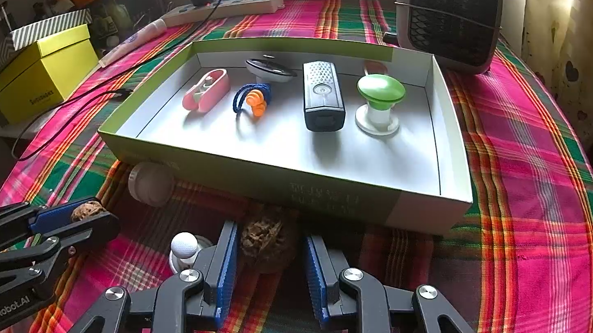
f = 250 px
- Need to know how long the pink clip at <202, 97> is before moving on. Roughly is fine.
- 5 centimeters.
